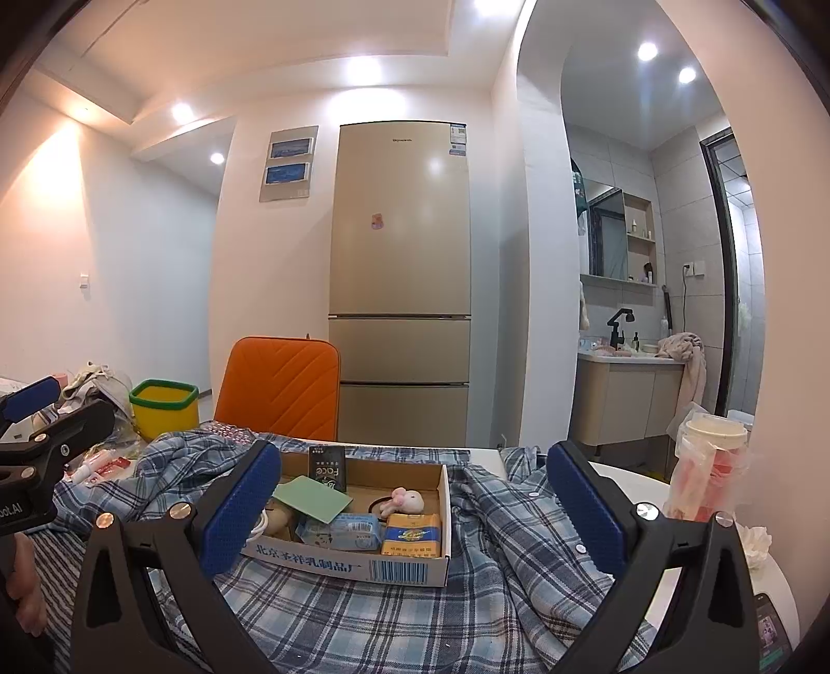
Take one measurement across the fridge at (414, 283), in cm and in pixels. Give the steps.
Physical size ≈ 50.7 cm
Opposite edges: (330, 282), (469, 284)
Size in the image = √((469 − 330)² + (284 − 282)²) = 139 px
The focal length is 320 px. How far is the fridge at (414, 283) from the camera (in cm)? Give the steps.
Depth = focal length × physical size / size in the image = 320 × 50.7 / 139 = 116.7 cm
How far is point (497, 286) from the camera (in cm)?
163.3
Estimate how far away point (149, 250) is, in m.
2.051
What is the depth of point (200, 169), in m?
2.194
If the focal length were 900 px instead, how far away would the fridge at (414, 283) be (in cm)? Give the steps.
Depth = focal length × physical size / size in the image = 900 × 50.7 / 139 = 328.3 cm
